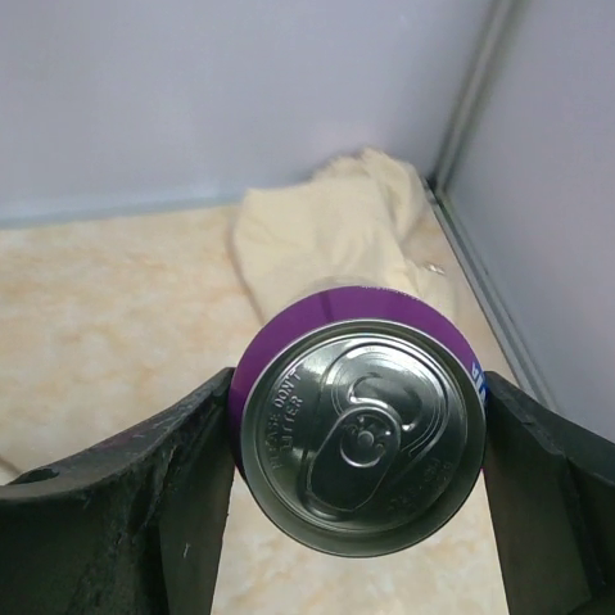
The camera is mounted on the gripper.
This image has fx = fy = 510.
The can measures 58 millimeters across.
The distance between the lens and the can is 109 millimeters.
